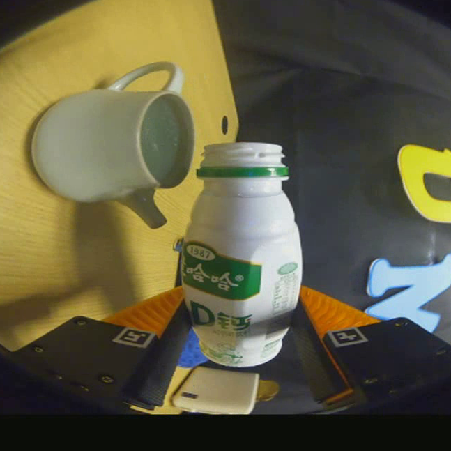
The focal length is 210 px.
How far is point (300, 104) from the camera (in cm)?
50.3
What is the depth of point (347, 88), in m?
0.45
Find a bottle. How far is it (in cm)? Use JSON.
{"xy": [240, 254], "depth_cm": 8.2}
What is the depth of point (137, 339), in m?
0.07
